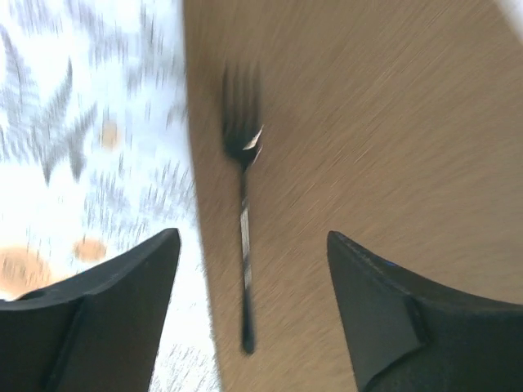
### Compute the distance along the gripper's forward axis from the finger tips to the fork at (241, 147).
7.2 centimeters

